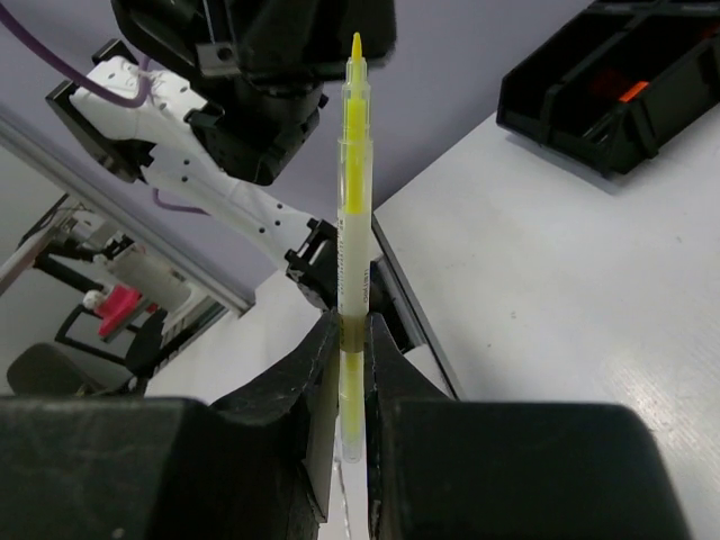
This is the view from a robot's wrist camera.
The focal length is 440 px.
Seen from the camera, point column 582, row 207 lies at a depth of 486 mm.
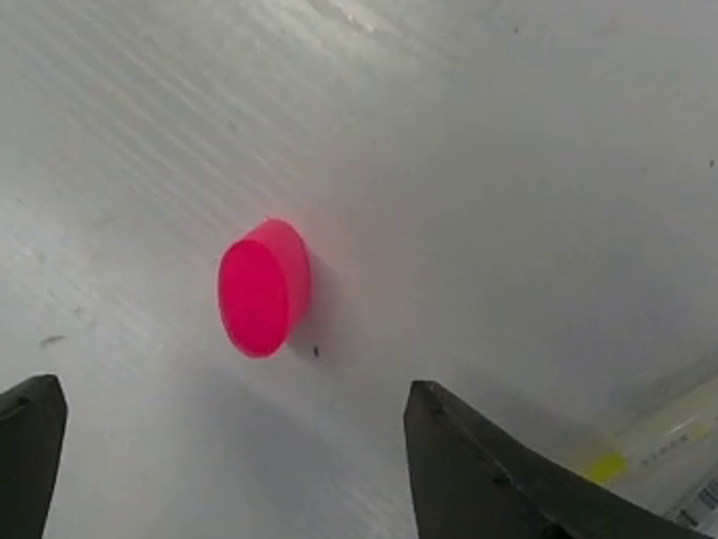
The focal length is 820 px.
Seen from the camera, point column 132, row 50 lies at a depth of 192 mm.
